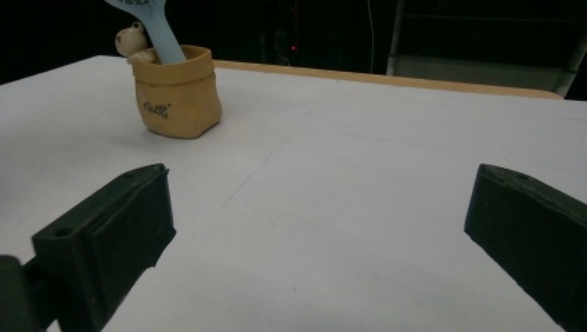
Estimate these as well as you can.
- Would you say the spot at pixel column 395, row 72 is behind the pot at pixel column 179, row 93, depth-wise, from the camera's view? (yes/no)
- yes
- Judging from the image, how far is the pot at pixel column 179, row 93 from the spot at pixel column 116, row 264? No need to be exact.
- ~9 in
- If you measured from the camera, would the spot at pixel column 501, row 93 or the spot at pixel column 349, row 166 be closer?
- the spot at pixel column 349, row 166
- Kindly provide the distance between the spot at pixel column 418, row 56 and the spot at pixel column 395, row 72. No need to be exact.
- ~5 in
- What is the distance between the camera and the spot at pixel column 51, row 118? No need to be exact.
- ~14 in
